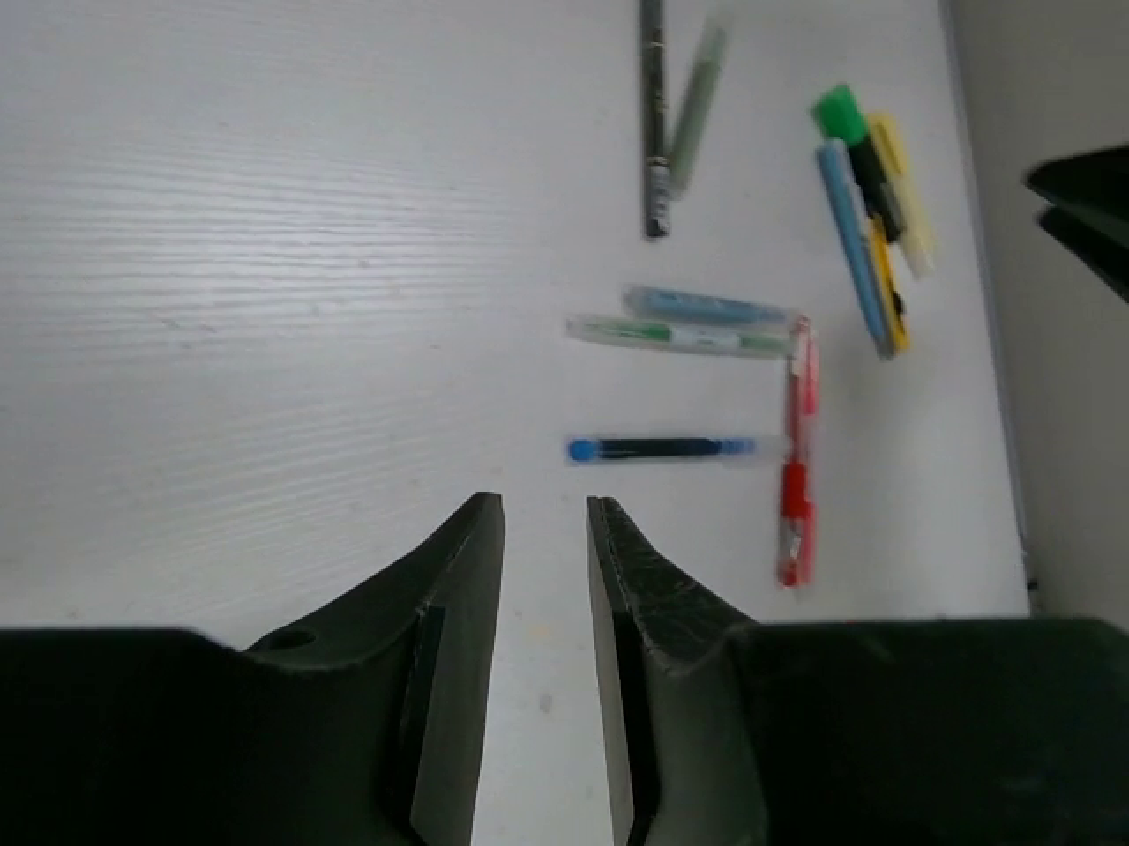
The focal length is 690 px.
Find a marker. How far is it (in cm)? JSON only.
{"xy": [602, 330], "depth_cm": 30.2}
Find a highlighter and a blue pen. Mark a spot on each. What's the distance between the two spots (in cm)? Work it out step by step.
Highlighter: at (837, 113), depth ≈ 41.6 cm
Blue pen: at (852, 221), depth ≈ 42.1 cm
Difference across the image ≈ 6.5 cm
Depth difference = 42.1 - 41.6 = 0.5 cm
Straight-line distance = √(difference across the image² + depth difference²) = √(6.5² + 0.5²) = 6.5 cm
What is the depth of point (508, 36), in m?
0.287
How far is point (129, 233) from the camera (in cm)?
20.1
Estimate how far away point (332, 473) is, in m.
0.232
